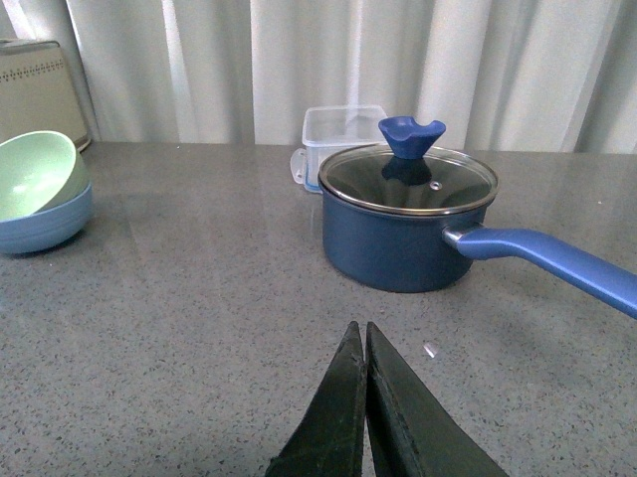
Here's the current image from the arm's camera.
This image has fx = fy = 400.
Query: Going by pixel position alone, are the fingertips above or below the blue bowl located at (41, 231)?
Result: below
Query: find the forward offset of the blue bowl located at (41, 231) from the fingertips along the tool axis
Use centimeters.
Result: 27.8
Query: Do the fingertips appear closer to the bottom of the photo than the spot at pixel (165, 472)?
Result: no
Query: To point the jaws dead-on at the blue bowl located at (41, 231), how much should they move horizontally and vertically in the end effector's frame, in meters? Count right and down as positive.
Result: [-0.294, 0.121]
